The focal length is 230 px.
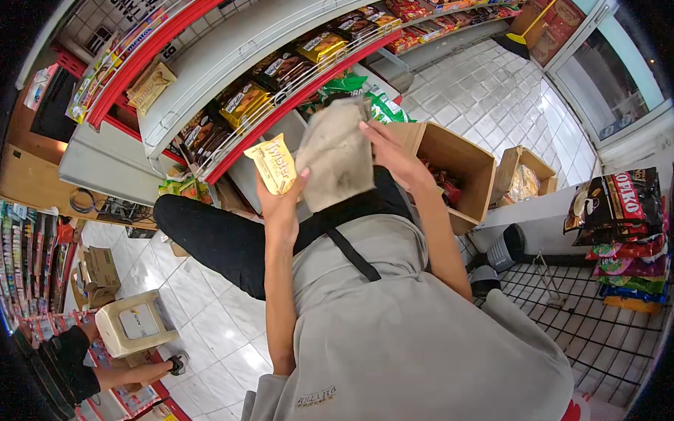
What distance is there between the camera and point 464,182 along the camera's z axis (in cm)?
83.9

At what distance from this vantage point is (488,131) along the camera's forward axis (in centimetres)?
122.1

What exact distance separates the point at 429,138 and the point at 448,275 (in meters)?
0.634

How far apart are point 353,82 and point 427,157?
44.0 cm

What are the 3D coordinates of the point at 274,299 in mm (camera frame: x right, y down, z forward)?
(-120, 171, 404)

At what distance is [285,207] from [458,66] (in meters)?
1.781

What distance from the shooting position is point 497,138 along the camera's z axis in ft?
3.968

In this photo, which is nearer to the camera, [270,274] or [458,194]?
[270,274]

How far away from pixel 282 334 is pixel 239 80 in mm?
706

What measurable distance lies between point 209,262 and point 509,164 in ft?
4.055

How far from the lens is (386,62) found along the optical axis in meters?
1.213

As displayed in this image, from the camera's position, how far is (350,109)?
383mm

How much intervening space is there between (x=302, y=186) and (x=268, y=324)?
289 mm

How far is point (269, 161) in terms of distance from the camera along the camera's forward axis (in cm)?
39.5

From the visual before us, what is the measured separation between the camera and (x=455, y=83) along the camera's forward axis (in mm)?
1312

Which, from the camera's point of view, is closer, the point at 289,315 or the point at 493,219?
the point at 289,315

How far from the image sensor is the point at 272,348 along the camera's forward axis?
1.340 ft

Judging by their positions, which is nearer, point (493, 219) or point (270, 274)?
point (270, 274)

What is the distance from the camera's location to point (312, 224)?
0.566 metres

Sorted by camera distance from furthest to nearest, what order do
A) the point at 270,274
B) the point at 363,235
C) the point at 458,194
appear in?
the point at 458,194, the point at 363,235, the point at 270,274

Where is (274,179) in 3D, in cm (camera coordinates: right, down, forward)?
(-11.3, -5.7, 40.2)

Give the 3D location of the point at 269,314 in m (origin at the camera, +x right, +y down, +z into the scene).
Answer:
(-0.135, 0.207, 0.408)

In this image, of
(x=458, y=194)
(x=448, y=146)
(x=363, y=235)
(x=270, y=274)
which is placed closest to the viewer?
(x=270, y=274)
